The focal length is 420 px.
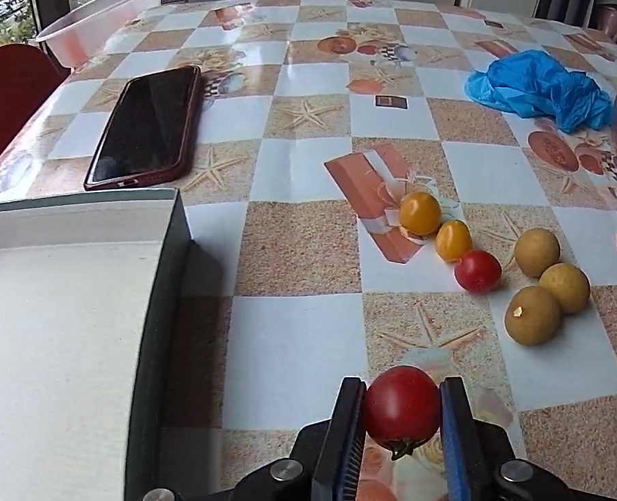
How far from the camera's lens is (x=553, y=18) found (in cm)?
121.2

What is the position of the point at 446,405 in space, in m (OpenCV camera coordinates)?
(0.034, 0.040, 0.098)

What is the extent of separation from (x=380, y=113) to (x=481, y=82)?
0.11 meters

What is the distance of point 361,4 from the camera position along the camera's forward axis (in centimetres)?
51.2

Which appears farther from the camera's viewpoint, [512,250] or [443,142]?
[443,142]

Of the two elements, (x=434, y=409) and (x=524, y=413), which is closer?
(x=434, y=409)

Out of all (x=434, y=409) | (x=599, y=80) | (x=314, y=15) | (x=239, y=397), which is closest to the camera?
(x=434, y=409)

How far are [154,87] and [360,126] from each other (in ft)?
0.63

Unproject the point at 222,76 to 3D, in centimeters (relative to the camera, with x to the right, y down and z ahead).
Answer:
(-8.7, -16.2, 36.9)

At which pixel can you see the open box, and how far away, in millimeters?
(163, 293), 181 millimeters

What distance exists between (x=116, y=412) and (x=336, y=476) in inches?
5.25

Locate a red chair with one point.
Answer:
(6,102)

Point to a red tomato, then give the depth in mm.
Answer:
(402, 408), 101 mm

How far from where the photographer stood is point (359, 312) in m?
0.20

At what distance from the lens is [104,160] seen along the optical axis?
0.911 feet

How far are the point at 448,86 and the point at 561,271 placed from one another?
0.23m

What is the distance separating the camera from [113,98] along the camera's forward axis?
355mm

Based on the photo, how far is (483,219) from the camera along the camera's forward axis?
23.4 centimetres

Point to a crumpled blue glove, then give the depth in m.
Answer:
[539, 89], 0.298 m

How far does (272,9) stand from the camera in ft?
1.64

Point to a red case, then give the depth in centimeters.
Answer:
(146, 126), 30.1 centimeters

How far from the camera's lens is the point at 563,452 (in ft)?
0.46

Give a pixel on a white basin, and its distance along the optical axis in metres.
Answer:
[98, 19], 0.813 metres
